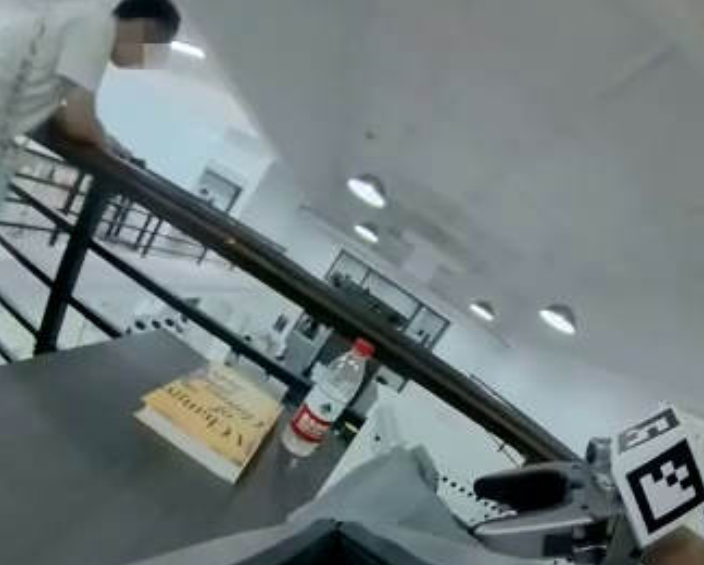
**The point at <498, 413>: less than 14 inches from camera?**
No

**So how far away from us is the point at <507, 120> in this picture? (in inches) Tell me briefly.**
Maybe 132.6 inches.

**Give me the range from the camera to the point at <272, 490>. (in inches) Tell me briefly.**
14.9 inches.

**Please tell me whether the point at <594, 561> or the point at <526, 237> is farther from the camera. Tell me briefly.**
The point at <526, 237>, by depth.

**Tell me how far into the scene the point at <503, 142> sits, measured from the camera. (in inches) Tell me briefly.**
Roughly 144.4 inches.

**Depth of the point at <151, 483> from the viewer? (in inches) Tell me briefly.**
Roughly 10.7 inches from the viewpoint.

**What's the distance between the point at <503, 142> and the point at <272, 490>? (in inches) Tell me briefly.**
Estimated: 166.8 inches.

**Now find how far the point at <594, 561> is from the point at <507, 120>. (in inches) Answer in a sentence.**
They're about 159.0 inches apart.

